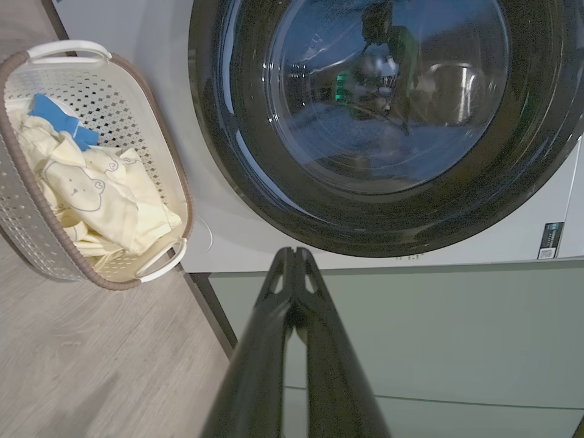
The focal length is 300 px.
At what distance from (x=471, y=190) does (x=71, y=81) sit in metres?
0.578

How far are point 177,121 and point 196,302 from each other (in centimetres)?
46.3

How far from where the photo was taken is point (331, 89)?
1.389 ft

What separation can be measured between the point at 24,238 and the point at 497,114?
0.605 m

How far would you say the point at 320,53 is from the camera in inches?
15.85

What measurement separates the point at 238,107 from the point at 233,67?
53 mm

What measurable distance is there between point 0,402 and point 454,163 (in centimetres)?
67.3

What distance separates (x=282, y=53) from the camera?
0.408 metres

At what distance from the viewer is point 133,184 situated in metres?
0.447

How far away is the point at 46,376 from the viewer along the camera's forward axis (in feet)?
1.379

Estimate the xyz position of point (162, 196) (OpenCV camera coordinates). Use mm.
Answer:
(-227, -38, 518)

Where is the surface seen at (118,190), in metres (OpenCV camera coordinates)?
(-0.234, -0.038, 0.398)

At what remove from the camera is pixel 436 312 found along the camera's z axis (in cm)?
54.2

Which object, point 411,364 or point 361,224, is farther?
point 411,364

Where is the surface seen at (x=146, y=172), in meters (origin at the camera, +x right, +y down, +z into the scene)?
(-0.238, -0.075, 0.482)

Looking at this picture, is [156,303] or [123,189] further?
[156,303]

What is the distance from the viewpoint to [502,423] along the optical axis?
26.17 inches

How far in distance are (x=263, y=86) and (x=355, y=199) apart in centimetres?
21.7

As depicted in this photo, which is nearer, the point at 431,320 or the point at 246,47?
the point at 246,47

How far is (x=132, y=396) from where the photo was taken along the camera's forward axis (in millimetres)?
553

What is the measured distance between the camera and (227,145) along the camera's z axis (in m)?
0.444
